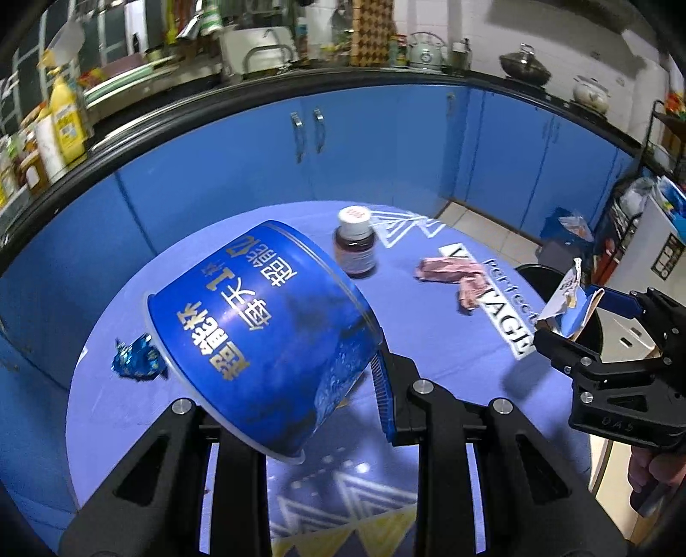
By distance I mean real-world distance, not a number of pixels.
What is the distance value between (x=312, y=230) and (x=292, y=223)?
0.035 meters

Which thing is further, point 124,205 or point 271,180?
point 271,180

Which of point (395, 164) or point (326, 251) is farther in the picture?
point (395, 164)

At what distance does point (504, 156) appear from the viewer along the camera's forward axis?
3.484 ft

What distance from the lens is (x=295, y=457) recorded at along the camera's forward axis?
63 mm

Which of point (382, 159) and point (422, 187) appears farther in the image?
point (422, 187)

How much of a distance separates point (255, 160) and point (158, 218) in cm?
20.6

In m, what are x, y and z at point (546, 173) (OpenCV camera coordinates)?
(1.002, -0.501, 0.937)

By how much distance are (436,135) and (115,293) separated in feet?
3.638

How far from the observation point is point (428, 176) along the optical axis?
1019 mm

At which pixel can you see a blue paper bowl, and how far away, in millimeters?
(261, 342), 60 millimeters

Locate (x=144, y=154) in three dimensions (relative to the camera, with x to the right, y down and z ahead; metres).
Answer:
(-0.293, -0.179, 0.278)

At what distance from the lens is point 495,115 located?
3.153ft

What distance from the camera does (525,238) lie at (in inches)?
48.51

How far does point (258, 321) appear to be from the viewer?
0.062 m

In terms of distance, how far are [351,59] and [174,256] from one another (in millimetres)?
1108

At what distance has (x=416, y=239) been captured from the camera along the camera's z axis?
1.061 ft

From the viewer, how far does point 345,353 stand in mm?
75
